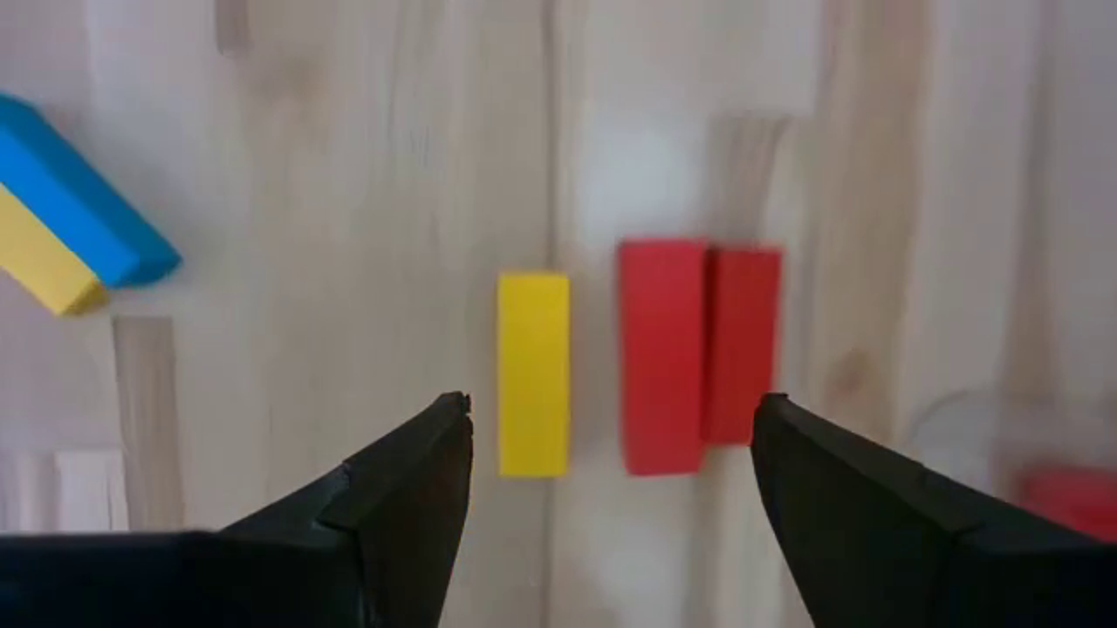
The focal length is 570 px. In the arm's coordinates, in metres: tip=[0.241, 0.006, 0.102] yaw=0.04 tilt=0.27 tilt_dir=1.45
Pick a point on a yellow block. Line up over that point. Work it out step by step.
Yellow block: at (533, 295)
Where the gripper would land: (578, 345)
Error right in the picture ≈ -0.017 m
Error up in the picture ≈ 0.020 m
Picture right, in the arm's axes = (cos(yaw), sin(yaw)) = (cos(0.04), sin(0.04)) = (0.999, 0.040)
Picture up, in the arm's axes = (-sin(yaw), cos(yaw)) = (-0.040, 0.999)
Move = error right × picture right + error up × picture up = -0.017 × (0.999, 0.040) + 0.020 × (-0.040, 0.999) = (-0.018, 0.019) m
Goal = tip + move = (0.241, 0.006) + (-0.018, 0.019) = (0.223, 0.025) m
Distance to move = √((-0.018)² + 0.019²) = 0.026 m
Lined up to begin with (within 0.02 m)? 0.026 ≥ 0.02, so no
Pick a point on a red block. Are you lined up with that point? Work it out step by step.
Red block: at (660, 269)
Where the gripper would land: (578, 345)
Error right in the picture ≈ 0.029 m
Error up in the picture ≈ 0.029 m
Picture right, in the arm's axes = (cos(yaw), sin(yaw)) = (cos(0.04), sin(0.04)) = (0.999, 0.040)
Picture up, in the arm's axes = (-sin(yaw), cos(yaw)) = (-0.040, 0.999)
Move = error right × picture right + error up × picture up = 0.029 × (0.999, 0.040) + 0.029 × (-0.040, 0.999) = (0.028, 0.030) m
Goal = tip + move = (0.241, 0.006) + (0.028, 0.030) = (0.269, 0.036) m
Distance to move = √(0.028² + 0.030²) = 0.041 m
Lined up (within 0.02 m)? 0.041 ≥ 0.02, so no
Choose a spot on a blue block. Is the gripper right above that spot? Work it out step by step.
Blue block: at (91, 218)
Where the gripper would land: (578, 345)
Error right in the picture ≈ -0.161 m
Error up in the picture ≈ 0.047 m
Picture right, in the arm's axes = (cos(yaw), sin(yaw)) = (cos(0.04), sin(0.04)) = (0.999, 0.040)
Picture up, in the arm's axes = (-sin(yaw), cos(yaw)) = (-0.040, 0.999)
Move = error right × picture right + error up × picture up = -0.161 × (0.999, 0.040) + 0.047 × (-0.040, 0.999) = (-0.163, 0.041) m
Goal = tip + move = (0.241, 0.006) + (-0.163, 0.041) = (0.078, 0.047) m
Distance to move = √((-0.163)² + 0.041²) = 0.168 m
Lined up (within 0.02 m)? 0.168 ≥ 0.02, so no
